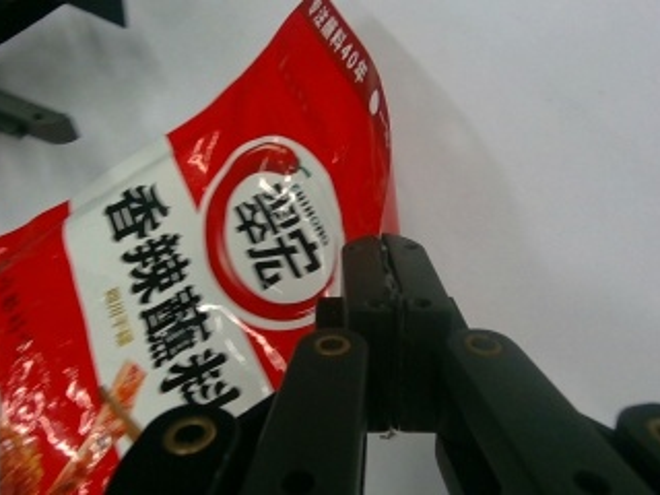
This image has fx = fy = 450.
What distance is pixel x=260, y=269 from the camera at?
Approximately 6.9 in.
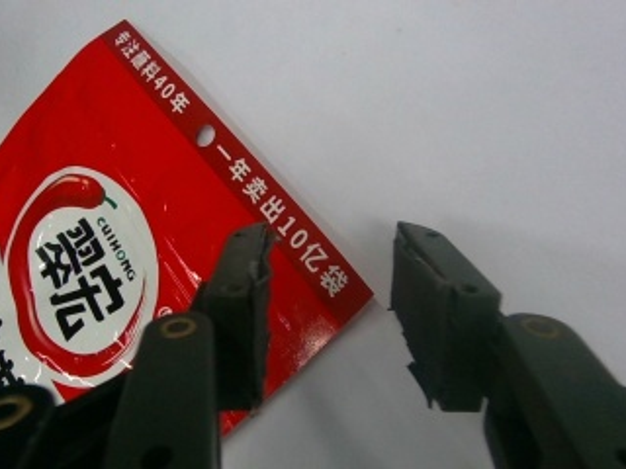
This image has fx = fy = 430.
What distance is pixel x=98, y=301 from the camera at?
Approximately 5.6 in.
